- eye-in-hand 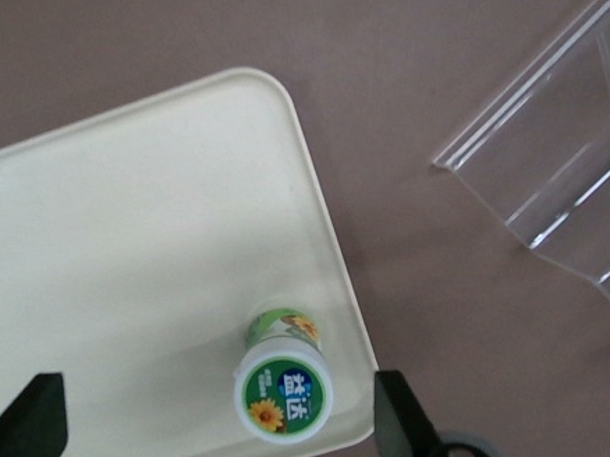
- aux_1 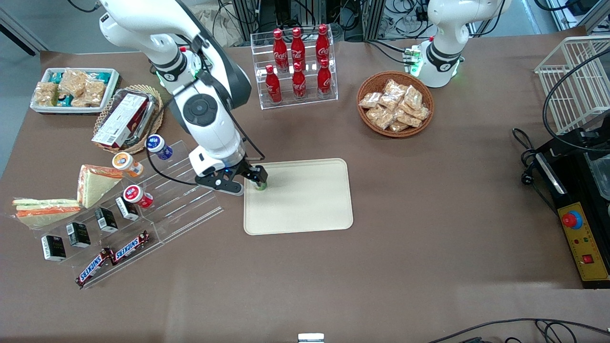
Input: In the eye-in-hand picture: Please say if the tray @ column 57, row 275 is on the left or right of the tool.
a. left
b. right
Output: a. left
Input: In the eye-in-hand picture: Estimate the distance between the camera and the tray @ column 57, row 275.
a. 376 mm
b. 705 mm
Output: a. 376 mm
